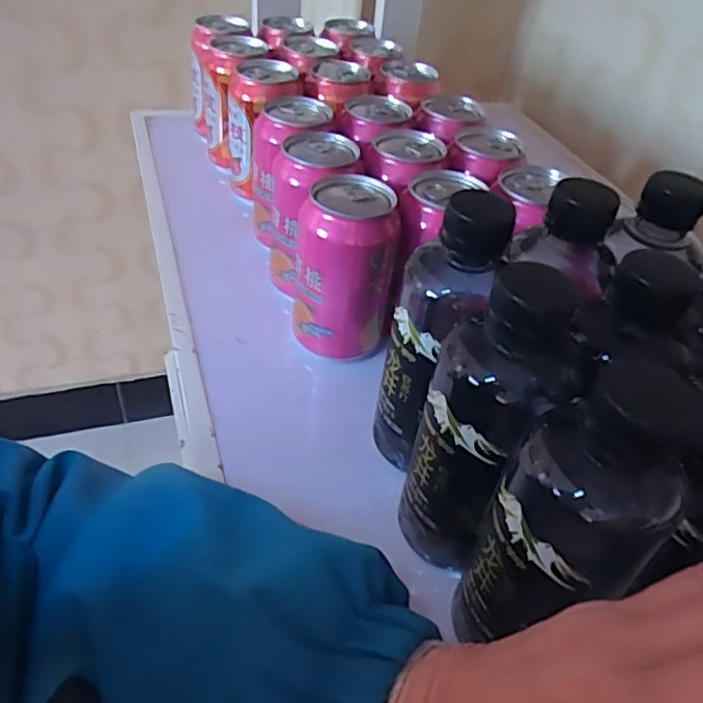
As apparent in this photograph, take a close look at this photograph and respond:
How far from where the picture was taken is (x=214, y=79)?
560 mm

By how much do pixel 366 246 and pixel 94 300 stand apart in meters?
0.937

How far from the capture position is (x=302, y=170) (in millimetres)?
409

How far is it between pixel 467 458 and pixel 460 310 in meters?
0.070

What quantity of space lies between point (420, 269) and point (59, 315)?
1057mm

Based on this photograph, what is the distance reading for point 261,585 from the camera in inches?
8.59

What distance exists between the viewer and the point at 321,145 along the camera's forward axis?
427 millimetres

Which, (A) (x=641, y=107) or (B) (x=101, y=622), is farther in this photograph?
(A) (x=641, y=107)

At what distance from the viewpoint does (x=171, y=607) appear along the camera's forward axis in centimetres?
22.6

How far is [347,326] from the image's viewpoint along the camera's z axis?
1.357 ft

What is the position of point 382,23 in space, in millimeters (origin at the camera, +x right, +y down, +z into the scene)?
(37, -393, 746)

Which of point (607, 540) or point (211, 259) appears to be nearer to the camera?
point (607, 540)

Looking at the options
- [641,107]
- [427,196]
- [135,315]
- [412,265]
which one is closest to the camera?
[412,265]

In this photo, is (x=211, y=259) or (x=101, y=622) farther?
(x=211, y=259)

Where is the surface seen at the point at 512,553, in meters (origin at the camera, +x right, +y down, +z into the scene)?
(0.061, 0.077, 0.237)

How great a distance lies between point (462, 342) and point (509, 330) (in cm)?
2.6

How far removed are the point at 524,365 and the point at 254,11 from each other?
0.764 metres

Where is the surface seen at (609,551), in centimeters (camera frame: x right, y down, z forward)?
(8.8, 6.8, 21.2)

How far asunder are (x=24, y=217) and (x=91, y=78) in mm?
241

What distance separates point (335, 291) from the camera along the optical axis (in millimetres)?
397

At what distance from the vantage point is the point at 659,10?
653 mm

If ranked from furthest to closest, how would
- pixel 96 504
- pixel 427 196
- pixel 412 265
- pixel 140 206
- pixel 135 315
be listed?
pixel 135 315, pixel 140 206, pixel 427 196, pixel 412 265, pixel 96 504

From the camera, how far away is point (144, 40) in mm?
902
